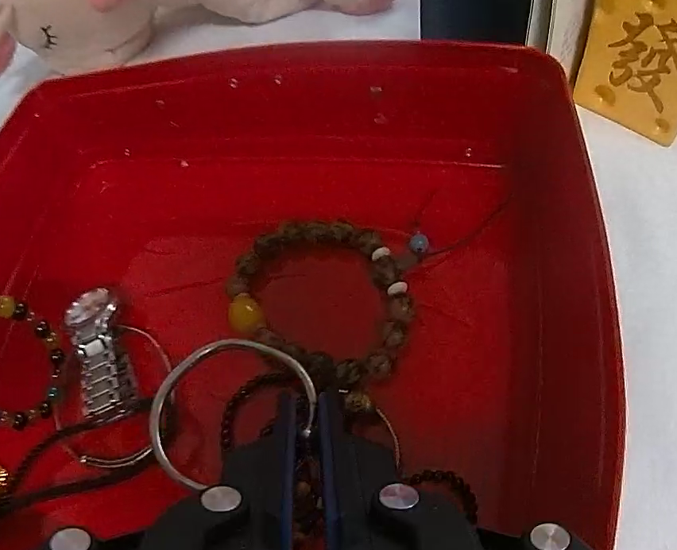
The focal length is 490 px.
lens-to-point column 623, row 72 distance (mm): 203
the red tray at column 583, row 230 z-depth (mm): 125
closest between point column 410, row 319 and point column 160, row 201: point column 410, row 319
sensor-to-point column 374, row 486 distance (mm): 86
front-most of point column 459, row 426, point column 292, row 296: point column 459, row 426
line length the red tray at column 583, row 230 to point column 160, row 201 (mm): 196
